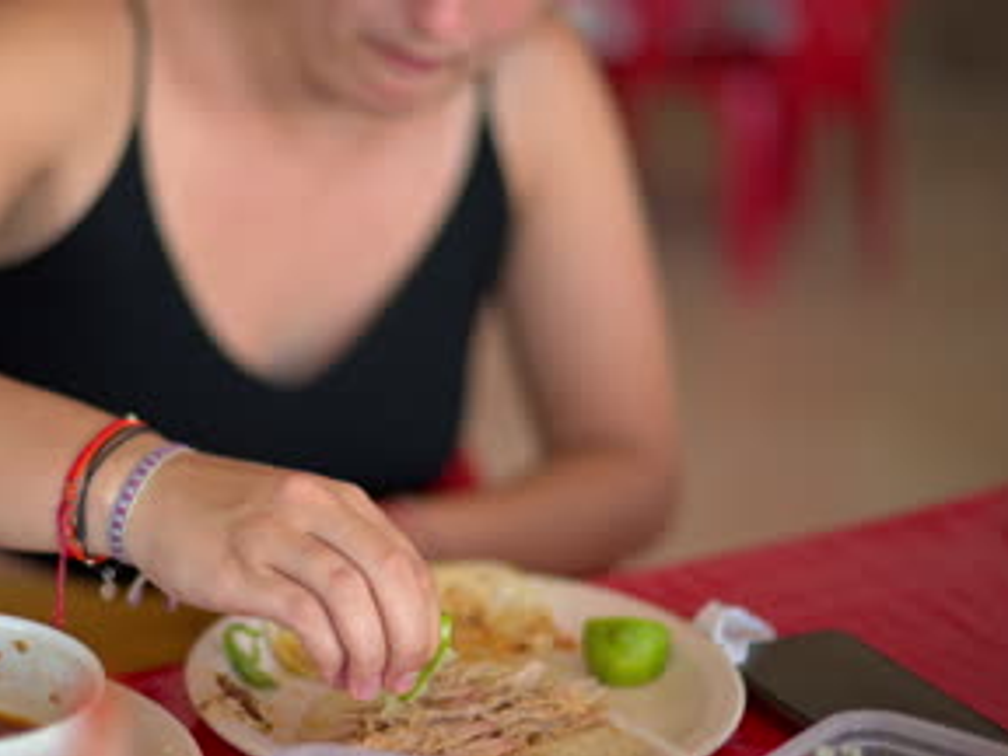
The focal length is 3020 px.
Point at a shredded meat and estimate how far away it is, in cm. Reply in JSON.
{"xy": [481, 712], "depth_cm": 126.7}
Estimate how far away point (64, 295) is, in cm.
162.5
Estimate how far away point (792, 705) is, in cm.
128.7
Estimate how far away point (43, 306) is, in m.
1.631
